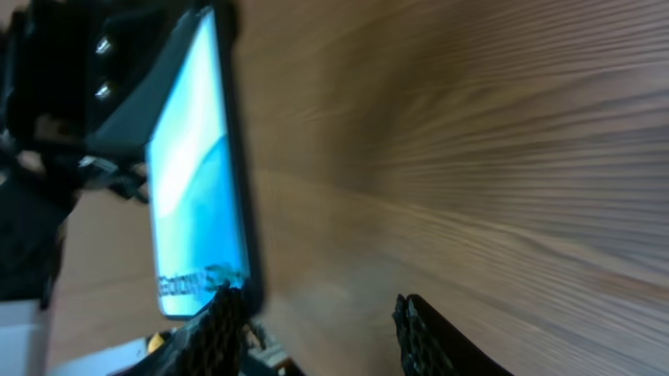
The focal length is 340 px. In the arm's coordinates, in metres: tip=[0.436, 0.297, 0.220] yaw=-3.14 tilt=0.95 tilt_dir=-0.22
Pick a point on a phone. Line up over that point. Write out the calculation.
Phone: pixel (205, 239)
Spot straight below the gripper: (606, 190)
Gap right in the image ~ -0.044 m
Gap up in the image ~ 0.011 m (measured parallel to the ground, though from here the point appears below the landing spot)
Image right, in the arm's axes = (cos(yaw), sin(yaw)) = (cos(-3.14), sin(-3.14)) = (-1.000, -0.002)
Image up, in the arm's axes = (-sin(yaw), cos(yaw)) = (0.002, -1.000)
Move = gap right * image right + gap up * image up = -0.044 * (-1.000, -0.002) + 0.011 * (0.002, -1.000) = (0.044, -0.011) m
Goal = tip + move = (0.436, 0.297) + (0.044, -0.011) = (0.480, 0.286) m
Distance to move = sqrt(0.044**2 + (-0.011)**2) = 0.045 m
Lined up before moving (within 0.02 m)? 0.045 >= 0.02, so no
